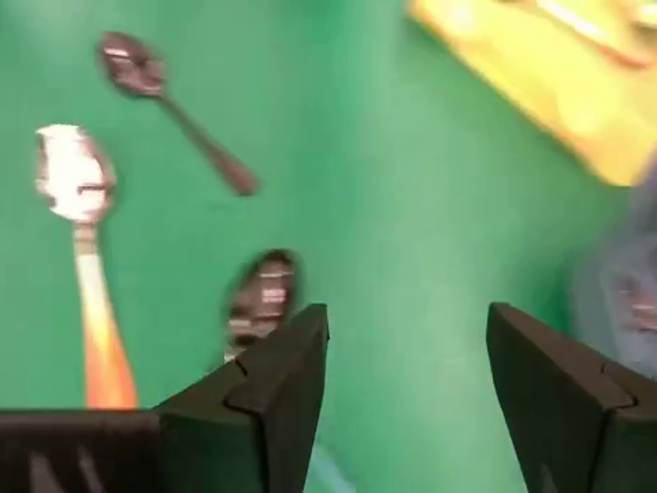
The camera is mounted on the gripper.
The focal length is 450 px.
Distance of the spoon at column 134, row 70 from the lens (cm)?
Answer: Around 33.1cm.
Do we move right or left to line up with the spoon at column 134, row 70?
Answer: Pretty sure it's left.
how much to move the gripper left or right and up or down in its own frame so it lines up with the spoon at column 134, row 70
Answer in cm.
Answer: It's 18.1cm to the left and 6.6cm up.
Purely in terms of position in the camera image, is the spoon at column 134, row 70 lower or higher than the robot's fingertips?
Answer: In the camera image, the spoon at column 134, row 70 appears higher than the robot's fingertips.
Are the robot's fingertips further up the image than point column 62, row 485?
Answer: Yes.
